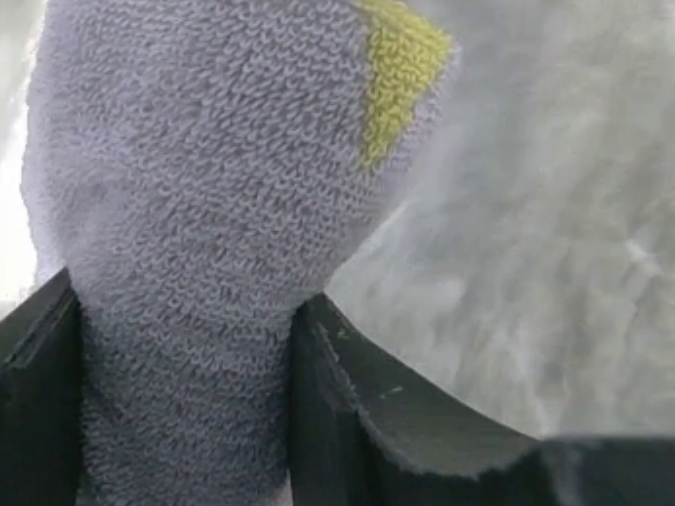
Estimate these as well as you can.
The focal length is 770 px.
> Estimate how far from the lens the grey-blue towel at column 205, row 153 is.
10.5 centimetres
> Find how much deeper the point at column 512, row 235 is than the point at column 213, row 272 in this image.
6.4 centimetres
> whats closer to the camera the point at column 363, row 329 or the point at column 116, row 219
the point at column 116, row 219
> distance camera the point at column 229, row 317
11.2 centimetres
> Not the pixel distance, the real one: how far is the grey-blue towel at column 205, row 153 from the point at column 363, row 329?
8.2 centimetres
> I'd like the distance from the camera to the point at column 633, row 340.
18.8 centimetres
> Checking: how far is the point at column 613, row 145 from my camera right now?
16.8 centimetres
